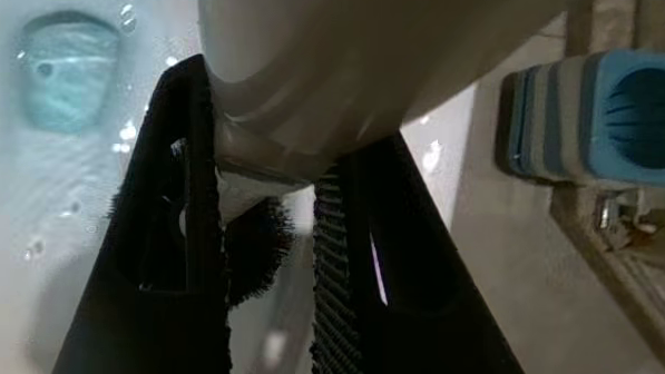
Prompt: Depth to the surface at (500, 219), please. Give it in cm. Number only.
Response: 75.7

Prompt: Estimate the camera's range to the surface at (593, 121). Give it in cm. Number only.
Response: 59.8

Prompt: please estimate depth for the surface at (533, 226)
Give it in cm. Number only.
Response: 76.4

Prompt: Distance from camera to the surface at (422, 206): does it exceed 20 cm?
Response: Nope.

